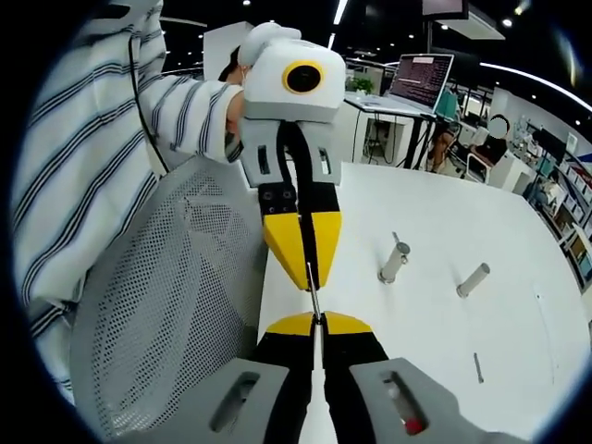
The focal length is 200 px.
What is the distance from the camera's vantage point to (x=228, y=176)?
266 millimetres

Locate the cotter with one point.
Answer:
[314, 291]

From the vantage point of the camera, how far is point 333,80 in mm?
105

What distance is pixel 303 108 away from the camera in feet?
0.41

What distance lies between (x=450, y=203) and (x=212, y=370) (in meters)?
0.57

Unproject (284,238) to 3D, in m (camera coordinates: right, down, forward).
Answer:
(-0.013, 0.007, 0.110)

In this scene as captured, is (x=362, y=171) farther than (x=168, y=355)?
Yes

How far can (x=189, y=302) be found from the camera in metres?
0.17

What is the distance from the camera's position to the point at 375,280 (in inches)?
9.93

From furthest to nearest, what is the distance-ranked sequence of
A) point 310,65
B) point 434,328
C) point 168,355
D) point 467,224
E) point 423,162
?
point 423,162
point 467,224
point 434,328
point 168,355
point 310,65

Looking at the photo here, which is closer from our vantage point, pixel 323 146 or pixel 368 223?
pixel 323 146

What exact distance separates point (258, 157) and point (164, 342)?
0.19m

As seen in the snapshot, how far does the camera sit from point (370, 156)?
7.022 feet

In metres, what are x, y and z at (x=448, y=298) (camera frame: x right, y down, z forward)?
(0.209, 0.107, 0.222)

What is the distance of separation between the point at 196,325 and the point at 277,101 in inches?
8.96

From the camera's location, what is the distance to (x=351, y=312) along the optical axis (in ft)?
0.72

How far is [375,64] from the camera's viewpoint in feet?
12.00
